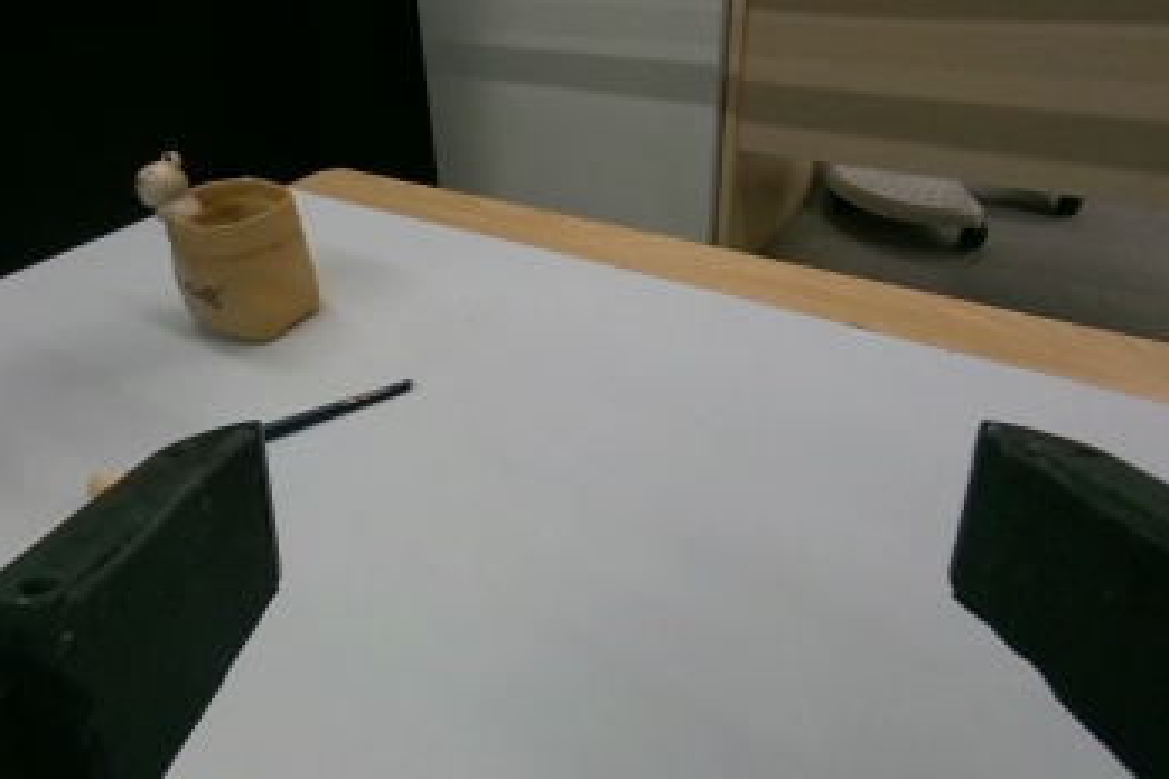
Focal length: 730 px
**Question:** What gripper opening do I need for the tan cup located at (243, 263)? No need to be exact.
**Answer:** about 7 cm

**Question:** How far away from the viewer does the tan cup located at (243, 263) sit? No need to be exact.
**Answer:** about 41 cm

